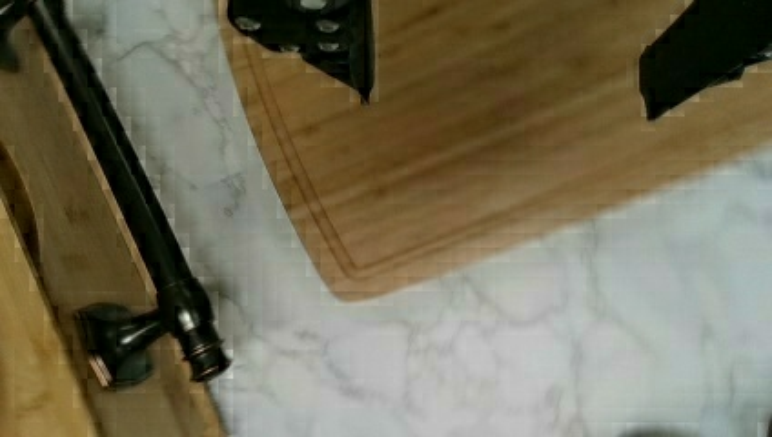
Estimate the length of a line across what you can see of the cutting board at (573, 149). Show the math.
Real span: about 32.9 cm
Opposite edges: (259, 149), (747, 149)
Span in pixels = 747 - 259 = 488 px
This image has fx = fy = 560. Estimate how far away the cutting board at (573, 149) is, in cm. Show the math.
Distance from the camera = focal length * real span / span in pixels = 560 * 32.9 / 488 = 37.8 cm
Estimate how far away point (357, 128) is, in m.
0.395
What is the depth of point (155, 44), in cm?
43.3
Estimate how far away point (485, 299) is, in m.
0.391
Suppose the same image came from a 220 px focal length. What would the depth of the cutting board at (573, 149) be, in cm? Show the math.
Distance from the camera = focal length * real span / span in pixels = 220 * 32.9 / 488 = 14.8 cm
